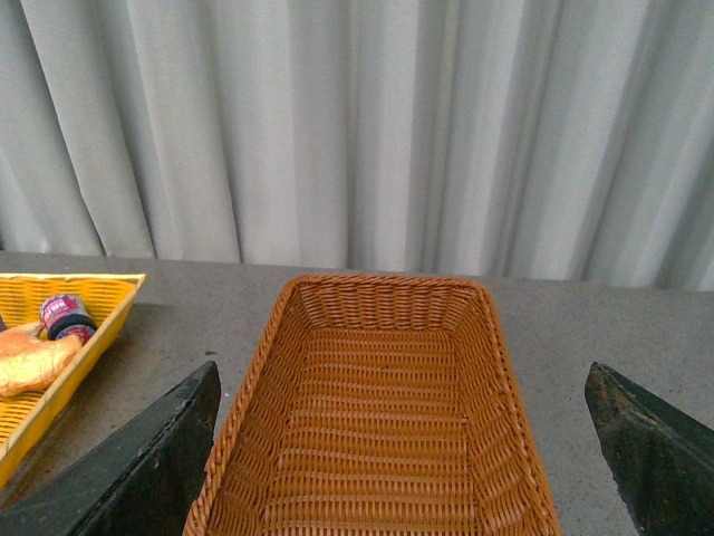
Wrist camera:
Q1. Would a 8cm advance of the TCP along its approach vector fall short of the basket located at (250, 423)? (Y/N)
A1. Y

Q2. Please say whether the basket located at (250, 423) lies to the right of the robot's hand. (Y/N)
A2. N

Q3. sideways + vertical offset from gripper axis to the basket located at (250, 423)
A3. 9.8cm to the left / 22.3cm down

